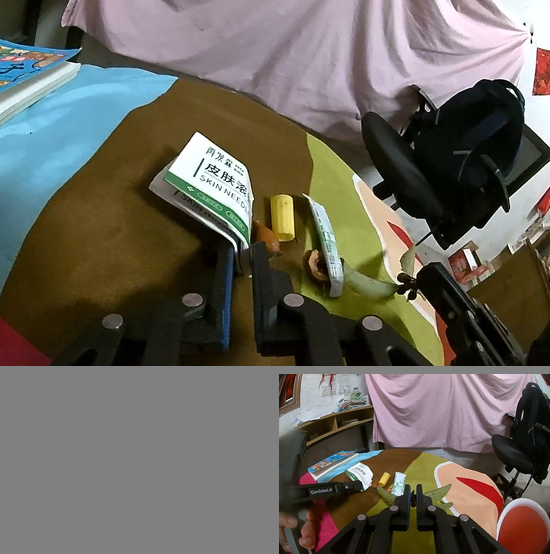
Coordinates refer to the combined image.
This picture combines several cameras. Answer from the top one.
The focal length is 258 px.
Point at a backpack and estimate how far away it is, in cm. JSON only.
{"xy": [461, 161], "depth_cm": 51.6}
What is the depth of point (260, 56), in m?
0.832
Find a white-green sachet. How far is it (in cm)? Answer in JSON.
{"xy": [325, 237], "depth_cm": 17.1}
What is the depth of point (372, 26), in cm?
70.5
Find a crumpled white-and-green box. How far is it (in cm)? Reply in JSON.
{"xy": [214, 187], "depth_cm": 12.2}
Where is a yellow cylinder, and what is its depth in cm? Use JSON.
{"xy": [282, 218], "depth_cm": 16.5}
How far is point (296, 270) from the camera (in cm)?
15.2
